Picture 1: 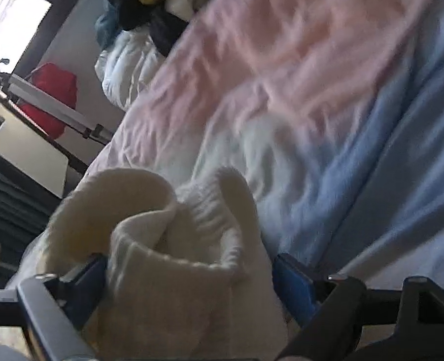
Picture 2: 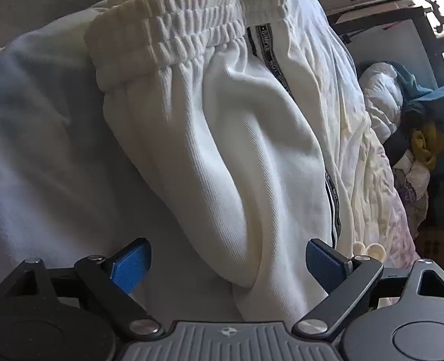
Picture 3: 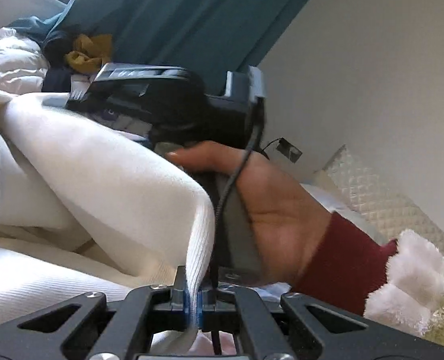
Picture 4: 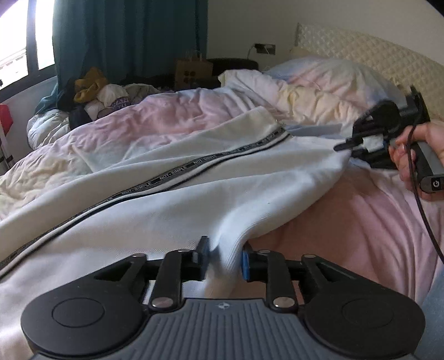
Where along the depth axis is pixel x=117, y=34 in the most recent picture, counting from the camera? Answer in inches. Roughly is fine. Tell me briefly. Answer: Looks like 41 inches.
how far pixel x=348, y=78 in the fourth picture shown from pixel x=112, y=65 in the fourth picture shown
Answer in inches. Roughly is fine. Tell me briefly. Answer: About 60 inches.
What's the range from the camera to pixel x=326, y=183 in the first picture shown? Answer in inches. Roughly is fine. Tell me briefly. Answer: Looks like 10 inches.
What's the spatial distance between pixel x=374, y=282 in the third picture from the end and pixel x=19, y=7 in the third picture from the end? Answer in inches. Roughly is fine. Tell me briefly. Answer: Around 43 inches, point to point.
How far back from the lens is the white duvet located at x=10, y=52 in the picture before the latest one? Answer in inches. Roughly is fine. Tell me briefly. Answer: 32 inches, roughly.
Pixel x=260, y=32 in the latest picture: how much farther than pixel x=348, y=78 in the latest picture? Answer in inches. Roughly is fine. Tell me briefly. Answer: Depth difference is 26 inches.
